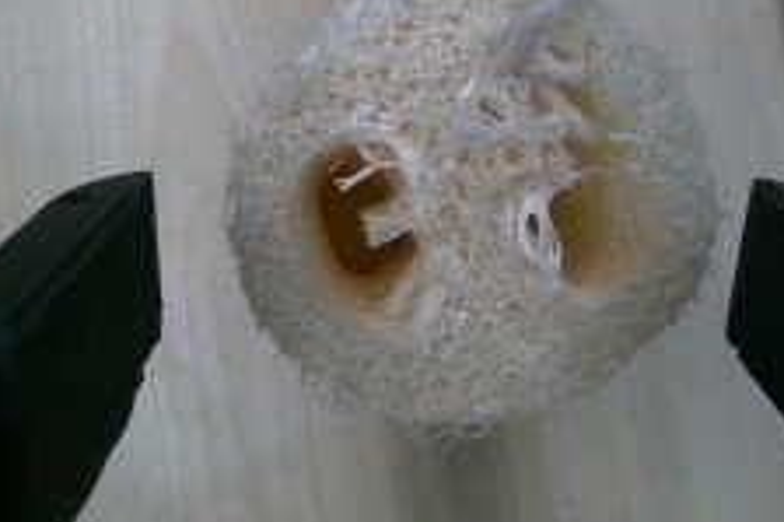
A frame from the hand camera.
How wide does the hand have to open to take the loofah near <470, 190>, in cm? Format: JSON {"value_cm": 5.9}
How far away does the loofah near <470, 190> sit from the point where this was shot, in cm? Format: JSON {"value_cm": 9.5}
